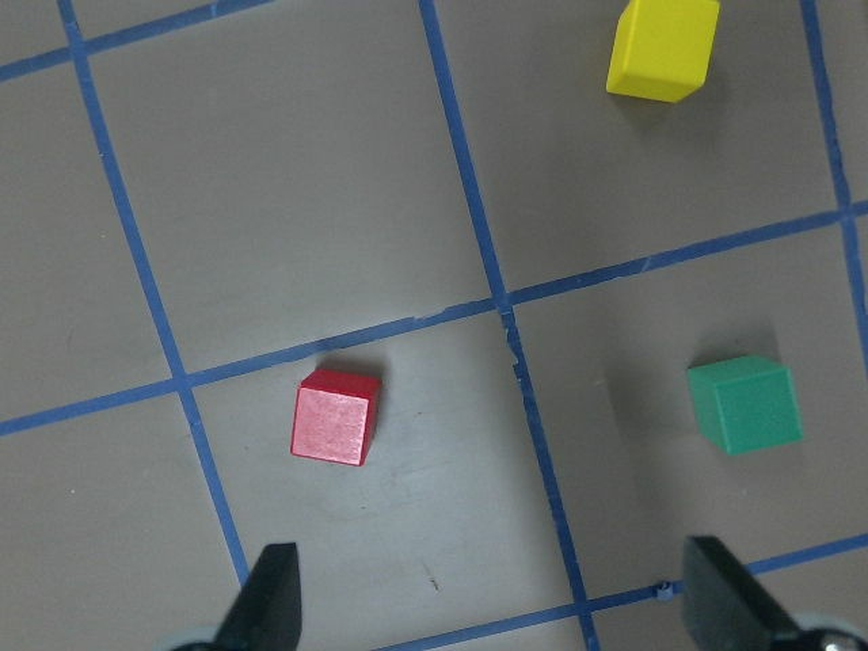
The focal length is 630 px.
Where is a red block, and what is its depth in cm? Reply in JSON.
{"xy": [335, 403], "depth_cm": 39.9}
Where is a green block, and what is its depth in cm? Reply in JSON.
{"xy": [746, 407], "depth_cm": 39.1}
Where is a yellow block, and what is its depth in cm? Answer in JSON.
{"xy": [665, 37], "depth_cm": 36.7}
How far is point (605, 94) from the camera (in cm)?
41.9
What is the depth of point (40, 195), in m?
0.436
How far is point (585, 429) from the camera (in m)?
0.448
